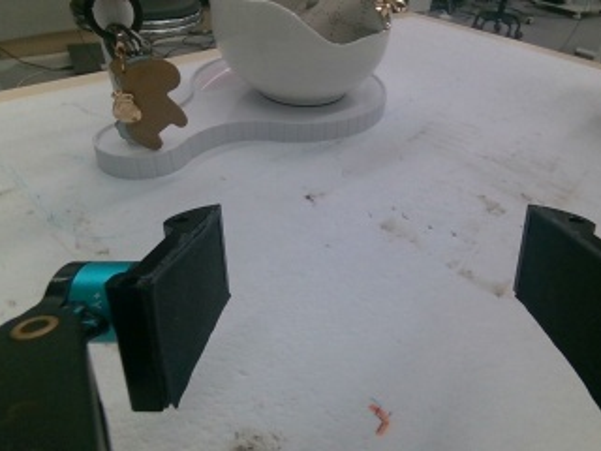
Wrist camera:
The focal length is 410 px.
Relative to the point at (x=83, y=433), how far back does the point at (x=74, y=248) sit in inches? Roughly is fine. Answer: 7
Let me know the depth of the point at (x=154, y=233). (in inches) Roughly is fine. Answer: 9
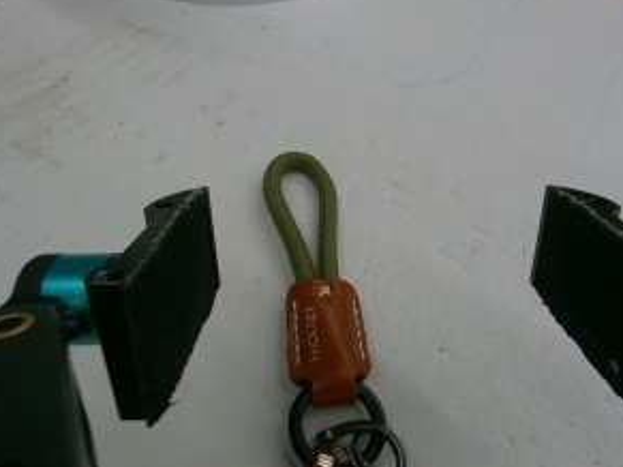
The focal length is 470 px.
Let me know the depth of the point at (x=495, y=337). (in inches) Roughly is fine. Answer: 6
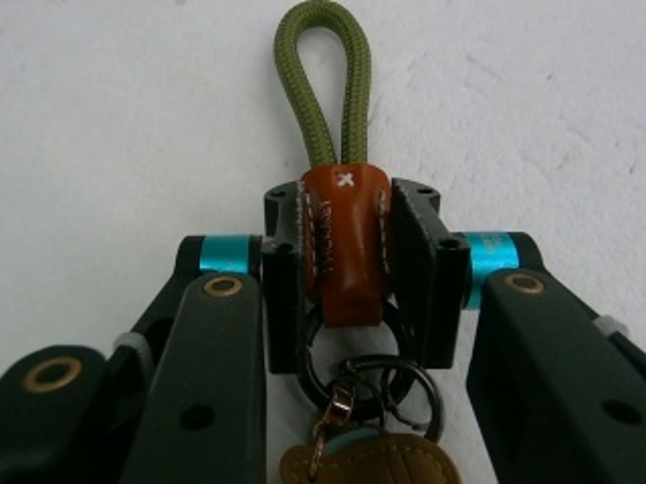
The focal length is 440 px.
Let me know the depth of the point at (x=497, y=402). (in inches) Roughly is fine. Answer: 3
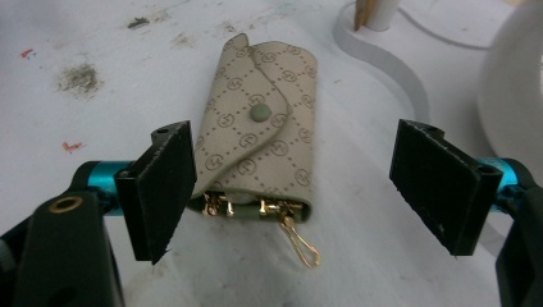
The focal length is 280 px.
Let me know the depth of the point at (x=42, y=96). (in inches) Roughly is fine. Answer: 7
